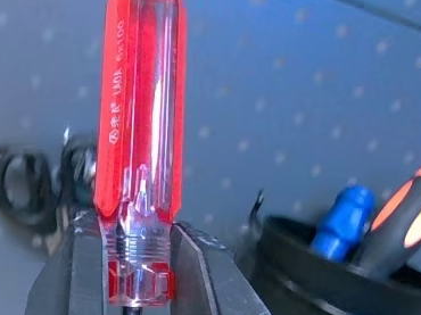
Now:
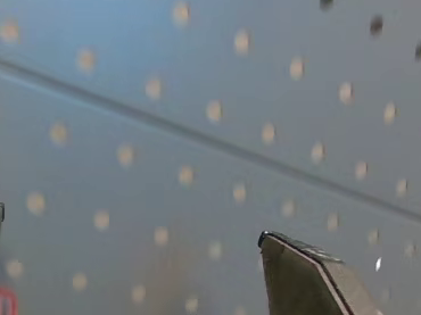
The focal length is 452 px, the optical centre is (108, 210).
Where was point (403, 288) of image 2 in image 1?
out of view
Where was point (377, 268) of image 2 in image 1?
out of view
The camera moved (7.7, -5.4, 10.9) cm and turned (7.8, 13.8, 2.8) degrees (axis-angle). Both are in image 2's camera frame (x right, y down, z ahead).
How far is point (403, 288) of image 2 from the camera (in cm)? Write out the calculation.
In image 1: out of view, so can't triangulate
Depth by eye ≈ 19.2 cm
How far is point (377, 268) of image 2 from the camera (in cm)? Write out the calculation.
In image 1: out of view, so can't triangulate
Depth by eye ≈ 18.6 cm
